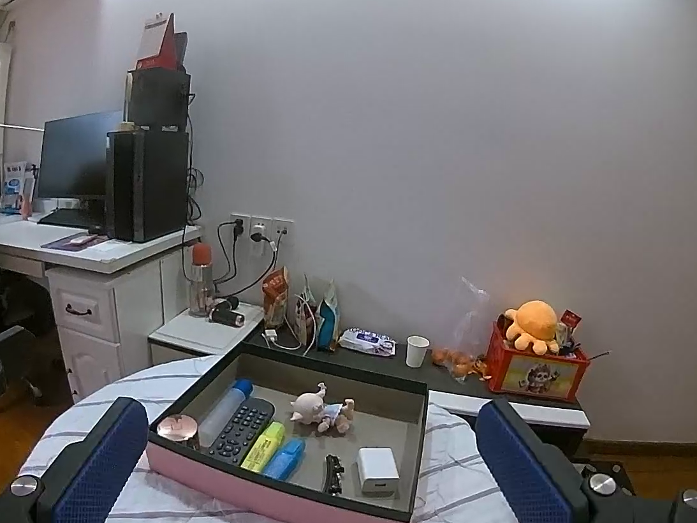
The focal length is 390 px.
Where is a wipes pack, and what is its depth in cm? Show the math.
Location: (368, 342)
Opposite edges: (340, 336), (395, 348)
Size in pixels = √((395 − 340)² + (348 − 336)²) = 56 px
True size ≈ 19.3 cm
Distance = focal length × true size / size in pixels = 390 × 19.3 / 56 = 134.4 cm
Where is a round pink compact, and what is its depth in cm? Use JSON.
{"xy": [176, 427], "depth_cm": 38.0}
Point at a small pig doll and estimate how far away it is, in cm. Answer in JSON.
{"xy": [323, 407], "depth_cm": 48.4}
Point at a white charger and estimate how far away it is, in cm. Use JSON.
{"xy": [379, 471], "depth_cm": 38.3}
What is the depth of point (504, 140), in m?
1.099
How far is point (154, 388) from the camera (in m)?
0.515
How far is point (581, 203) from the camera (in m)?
1.081
